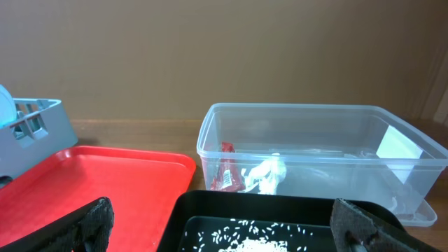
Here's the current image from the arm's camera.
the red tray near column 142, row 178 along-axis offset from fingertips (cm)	25.6
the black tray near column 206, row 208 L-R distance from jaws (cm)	left 2.3
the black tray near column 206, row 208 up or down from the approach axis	down
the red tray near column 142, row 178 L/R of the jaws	left
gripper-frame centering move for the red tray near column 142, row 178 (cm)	left 14.3 / down 18.2
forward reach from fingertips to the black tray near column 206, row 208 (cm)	17.3
